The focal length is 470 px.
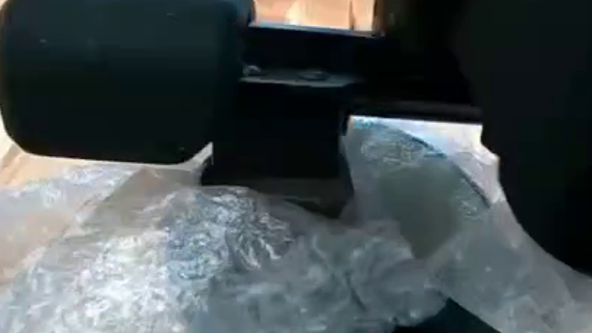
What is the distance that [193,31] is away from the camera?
2.90 inches

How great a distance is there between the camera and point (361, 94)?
0.097m

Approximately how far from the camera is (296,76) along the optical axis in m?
0.096

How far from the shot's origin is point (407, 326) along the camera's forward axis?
0.238ft

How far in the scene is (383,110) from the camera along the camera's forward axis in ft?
0.316

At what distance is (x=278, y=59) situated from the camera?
97mm

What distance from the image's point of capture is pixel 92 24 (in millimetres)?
70

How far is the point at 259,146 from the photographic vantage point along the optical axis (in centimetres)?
9.8

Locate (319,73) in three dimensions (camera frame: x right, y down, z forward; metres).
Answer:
(0.005, -0.019, 0.097)

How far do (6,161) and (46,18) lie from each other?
19.2cm

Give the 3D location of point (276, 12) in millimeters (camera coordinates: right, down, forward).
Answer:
(-12, -104, 329)
